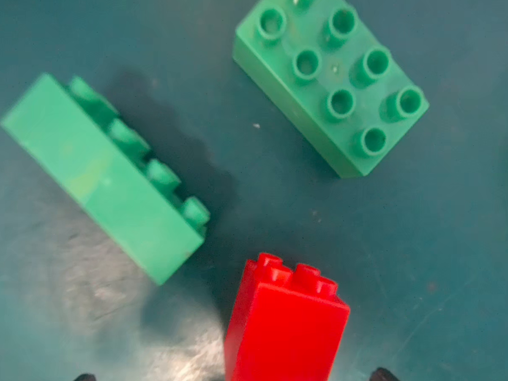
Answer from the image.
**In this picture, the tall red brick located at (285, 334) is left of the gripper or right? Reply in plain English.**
The tall red brick located at (285, 334)? right.

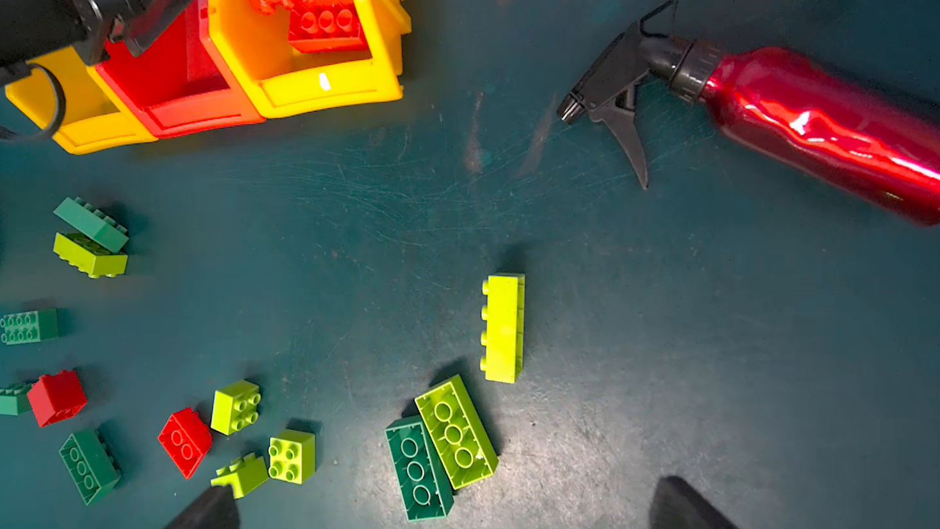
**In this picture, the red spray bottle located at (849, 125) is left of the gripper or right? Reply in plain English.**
The red spray bottle located at (849, 125)? right.

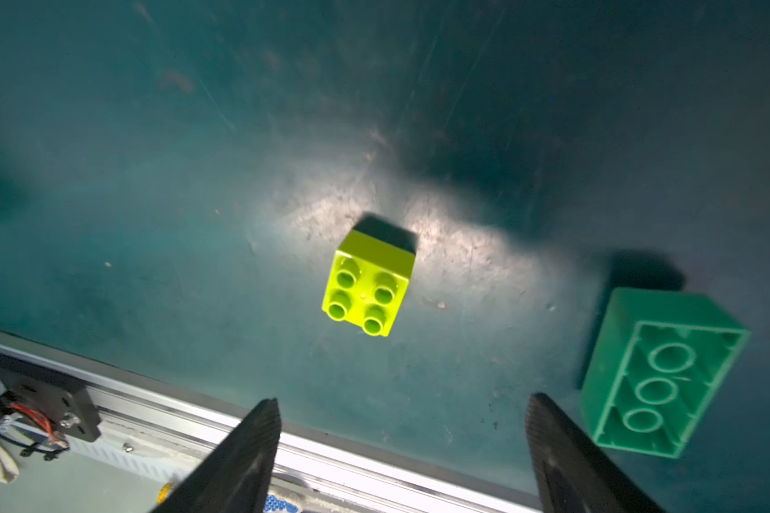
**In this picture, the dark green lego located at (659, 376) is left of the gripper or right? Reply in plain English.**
The dark green lego located at (659, 376)? right.

